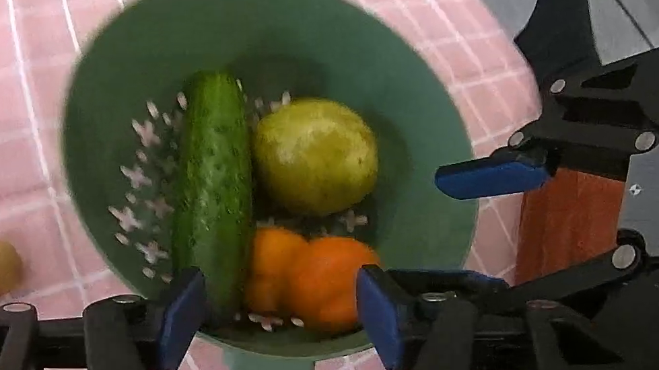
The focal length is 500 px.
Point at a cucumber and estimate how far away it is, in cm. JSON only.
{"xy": [211, 213], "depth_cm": 21.3}
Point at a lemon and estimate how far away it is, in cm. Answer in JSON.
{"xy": [316, 153], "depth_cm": 24.1}
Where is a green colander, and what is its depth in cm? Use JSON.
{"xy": [294, 40], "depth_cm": 28.5}
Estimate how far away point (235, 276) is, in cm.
20.5
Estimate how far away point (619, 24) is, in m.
1.464
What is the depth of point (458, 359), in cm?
7.6
